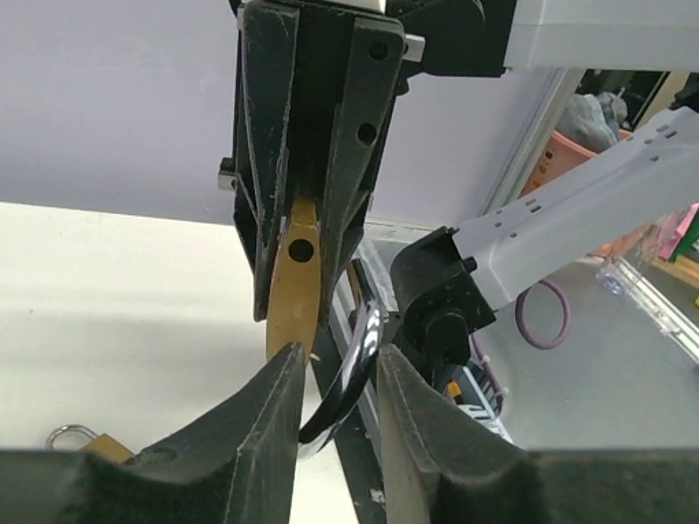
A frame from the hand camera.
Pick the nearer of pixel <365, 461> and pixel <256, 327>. pixel <365, 461>
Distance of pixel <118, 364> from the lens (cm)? 43.2 cm
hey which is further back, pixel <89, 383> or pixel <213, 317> pixel <213, 317>
